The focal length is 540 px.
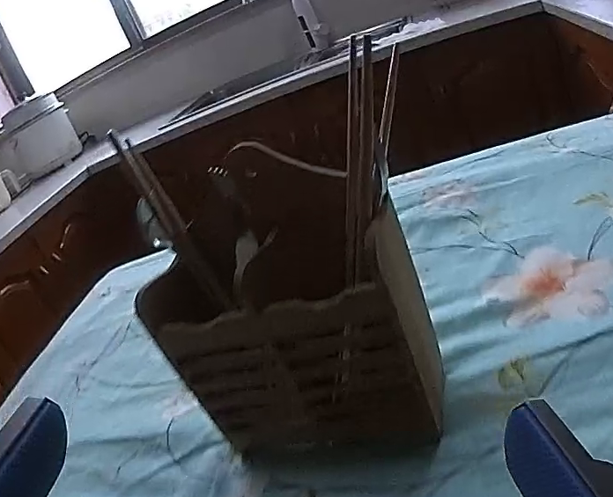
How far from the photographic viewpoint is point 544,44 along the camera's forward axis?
1216 mm

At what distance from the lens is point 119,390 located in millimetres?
488

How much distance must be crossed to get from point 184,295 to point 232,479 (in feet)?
0.422

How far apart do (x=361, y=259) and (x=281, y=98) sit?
121.6cm

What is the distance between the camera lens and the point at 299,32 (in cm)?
188.9

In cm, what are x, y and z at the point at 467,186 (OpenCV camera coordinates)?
(17.0, -6.5, 55.5)

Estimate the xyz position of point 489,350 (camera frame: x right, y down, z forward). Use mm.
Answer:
(124, 69, 350)

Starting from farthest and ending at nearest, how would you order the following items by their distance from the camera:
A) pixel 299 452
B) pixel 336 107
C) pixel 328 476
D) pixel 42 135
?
pixel 42 135, pixel 336 107, pixel 299 452, pixel 328 476

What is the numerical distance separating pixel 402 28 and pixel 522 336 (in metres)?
1.338

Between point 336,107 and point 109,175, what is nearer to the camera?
point 336,107

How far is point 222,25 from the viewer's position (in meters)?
1.938

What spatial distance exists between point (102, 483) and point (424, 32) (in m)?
1.256

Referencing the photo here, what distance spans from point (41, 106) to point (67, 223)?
68.6 centimetres

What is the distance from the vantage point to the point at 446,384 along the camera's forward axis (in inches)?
13.43

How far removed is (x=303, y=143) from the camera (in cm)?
147.7

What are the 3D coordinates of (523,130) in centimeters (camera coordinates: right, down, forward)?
(58.1, -31.2, 134.4)

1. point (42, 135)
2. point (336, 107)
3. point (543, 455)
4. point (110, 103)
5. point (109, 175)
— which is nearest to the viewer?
point (543, 455)

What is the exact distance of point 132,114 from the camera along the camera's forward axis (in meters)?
2.185

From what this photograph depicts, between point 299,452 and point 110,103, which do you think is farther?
point 110,103

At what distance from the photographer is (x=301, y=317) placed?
279 mm

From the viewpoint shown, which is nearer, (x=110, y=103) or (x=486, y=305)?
(x=486, y=305)

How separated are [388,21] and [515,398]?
5.664 ft

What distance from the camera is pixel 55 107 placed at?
1919mm
